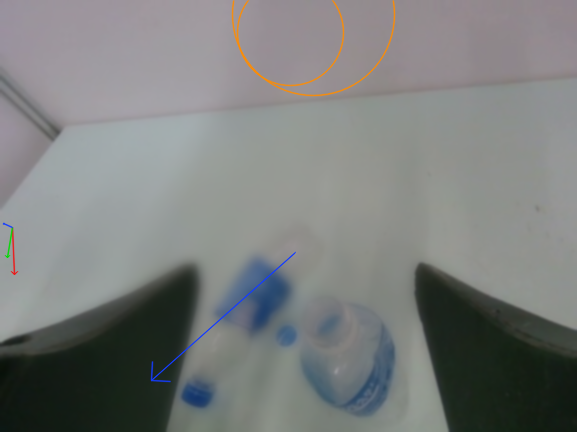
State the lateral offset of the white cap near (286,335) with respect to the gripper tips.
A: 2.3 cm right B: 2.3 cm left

B: 2.3 cm left

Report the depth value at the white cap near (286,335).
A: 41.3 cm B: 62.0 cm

A: 41.3 cm

